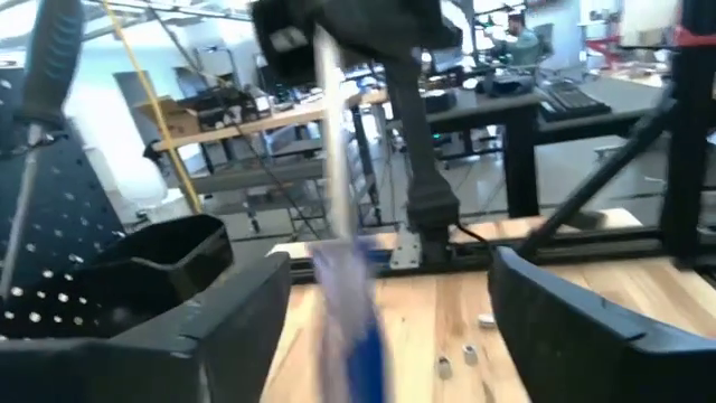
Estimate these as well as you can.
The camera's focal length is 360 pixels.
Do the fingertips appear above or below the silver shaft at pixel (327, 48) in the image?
below
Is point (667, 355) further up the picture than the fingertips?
no
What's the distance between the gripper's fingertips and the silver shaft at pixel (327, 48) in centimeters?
9.9 cm
